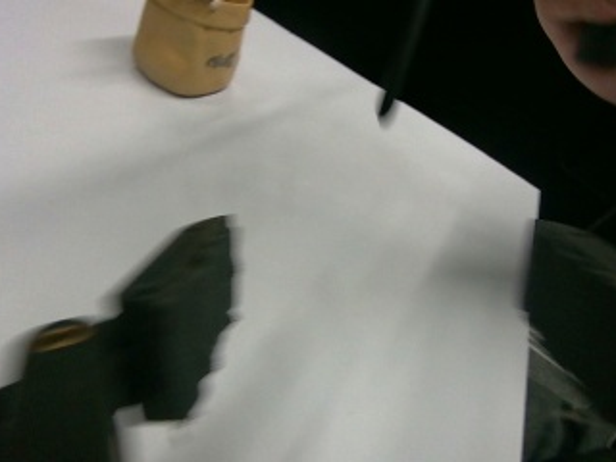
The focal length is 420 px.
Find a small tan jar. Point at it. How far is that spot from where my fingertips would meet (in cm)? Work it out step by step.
Where the fingertips would meet: at (376, 259), depth ≈ 11.4 cm
Small tan jar: at (191, 45), depth ≈ 31.4 cm
Ahead = object depth - fingertip depth = 31.4 - 11.4 = 20.0 cm
Right of the fingertips ≈ -12.2 cm
Down from the fingertips ≈ -14.8 cm
Distance = sqrt(ahead^2 + right^2 + down^2) = sqrt(20.0^2 + (-12.2)^2 + (-14.8)^2) = 27.7 cm
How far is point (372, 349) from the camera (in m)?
0.237
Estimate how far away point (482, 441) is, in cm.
22.4
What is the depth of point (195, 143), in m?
0.303
